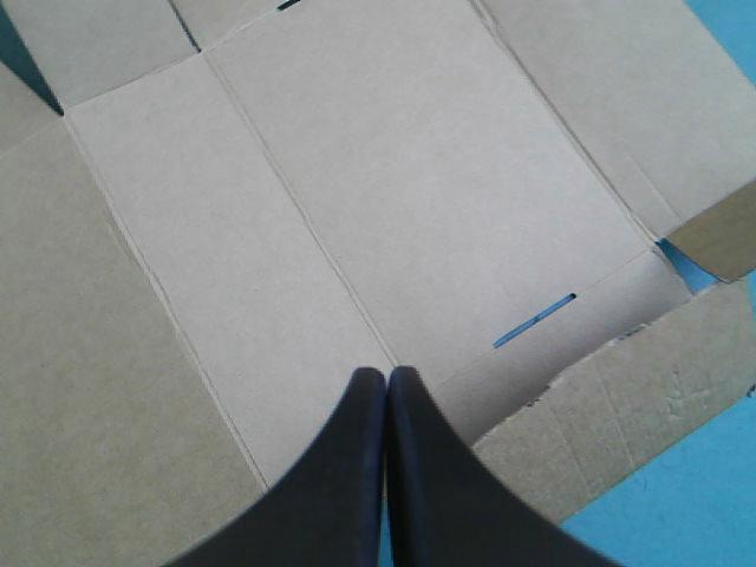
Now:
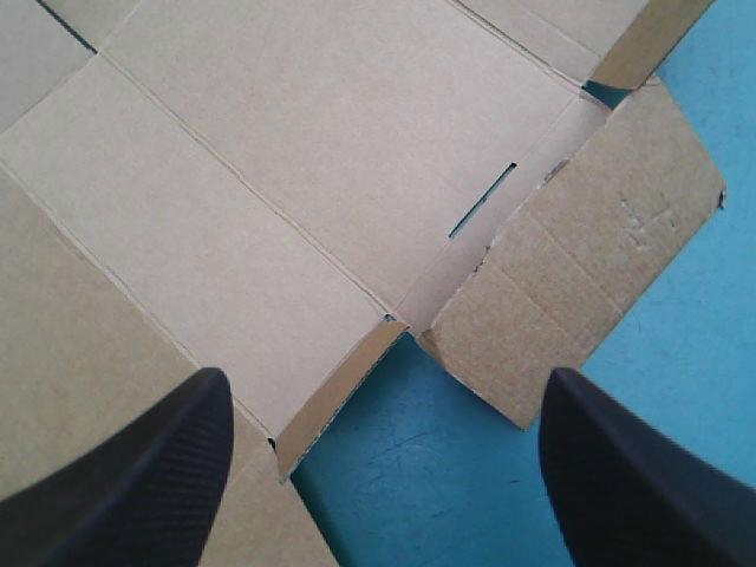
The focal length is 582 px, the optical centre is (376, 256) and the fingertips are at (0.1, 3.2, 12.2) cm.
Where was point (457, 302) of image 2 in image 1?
[503, 430]
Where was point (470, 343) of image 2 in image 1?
[500, 469]
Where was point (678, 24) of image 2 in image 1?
out of view
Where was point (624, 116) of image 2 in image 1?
[704, 300]
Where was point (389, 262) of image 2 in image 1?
[428, 351]
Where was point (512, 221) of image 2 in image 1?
[577, 368]
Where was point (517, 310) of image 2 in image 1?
[551, 448]
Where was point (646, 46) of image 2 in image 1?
[740, 238]
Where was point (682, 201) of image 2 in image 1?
[721, 384]
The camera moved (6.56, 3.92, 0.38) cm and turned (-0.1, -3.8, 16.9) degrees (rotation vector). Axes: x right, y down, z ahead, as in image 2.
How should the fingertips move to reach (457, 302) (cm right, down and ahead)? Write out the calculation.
Match in image 1: (503, 430)
Lens distortion: small
With the camera's turn undone = (503, 430) rotated by (0.1, 3.8, -16.9) degrees = (590, 381)
Disparity in x = 590 - 457 = 133 px
Pixels from centre = 590 - 376 = 214 px
Depth = (focal length · move right - pixels from centre · move ahead) / disparity = (582 · 6.56 - 214 · 0.38) / 133 = (3817.92 - 81.32) / 133 = 3736.6 / 133 = 28.1 cm
Right of the camera = (x - centre x) · depth / focal length = (457 - 376) · 28.1 / 582 = 3.9 cm
Down from the camera = (y - centre y) · depth / focal length = (302 - 256) · 28.1 / 582 = 2.2 cm
From the fingertips = (right, down, depth) - fingertips = (3.9, 2.2, 28.1) - (0.1, 3.2, 12.2) = (3.8, -1.0, 15.9) cm
Between the fingers? no
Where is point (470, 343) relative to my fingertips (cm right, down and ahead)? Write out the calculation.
Match in image 1: (500, 469)
Lens distortion: small
With the camera's turn undone = (500, 469) rotated by (0.1, 3.8, -16.9) degrees = (598, 420)
Disparity in x = 598 - 470 = 128 px
Pixels from centre = 598 - 376 = 222 px
Depth = (focal length · move right - pixels from centre · move ahead) / disparity = (582 · 6.56 - 222 · 0.38) / 128 = (3817.92 - 84.36) / 128 = 3733.56 / 128 = 29.2 cm
Right of the camera = (x - centre x) · depth / focal length = (470 - 376) · 29.2 / 582 = 4.7 cm
Down from the camera = (y - centre y) · depth / focal length = (343 - 256) · 29.2 / 582 = 4.4 cm
From the fingertips = (right, down, depth) - fingertips = (4.7, 4.4, 29.2) - (0.1, 3.2, 12.2) = (4.6, 1.2, 17.0) cm
Between the fingers? no
